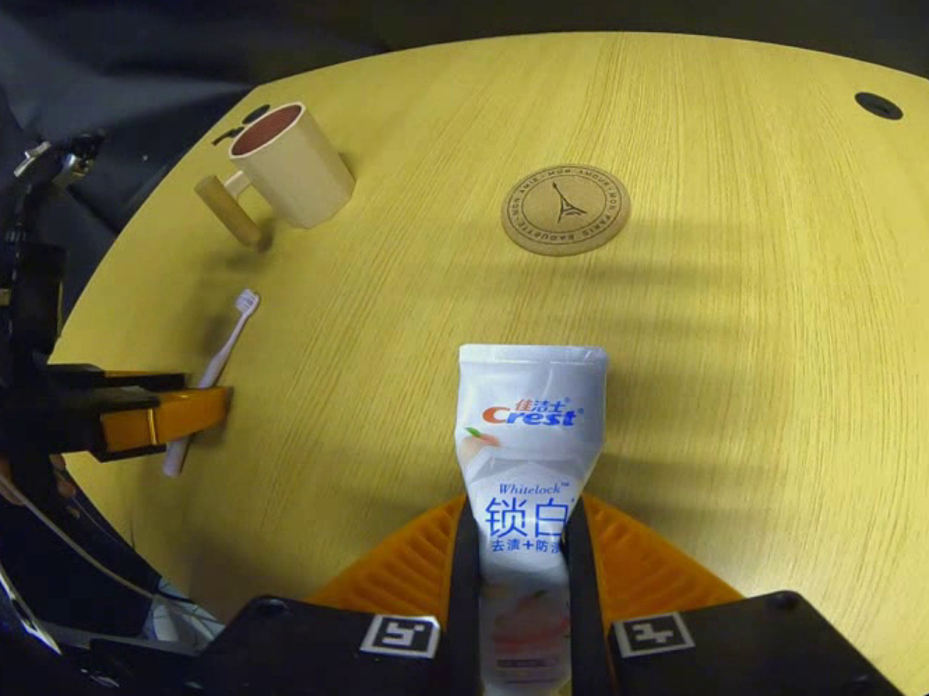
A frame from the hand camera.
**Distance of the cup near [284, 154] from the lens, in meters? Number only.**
0.294

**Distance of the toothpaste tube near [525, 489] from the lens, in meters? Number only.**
0.125

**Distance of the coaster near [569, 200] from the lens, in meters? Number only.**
0.323

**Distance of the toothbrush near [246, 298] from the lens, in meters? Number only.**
0.322

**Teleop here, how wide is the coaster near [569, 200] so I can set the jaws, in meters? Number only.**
0.093

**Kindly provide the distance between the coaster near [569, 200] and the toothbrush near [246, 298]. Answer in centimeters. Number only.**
27.4

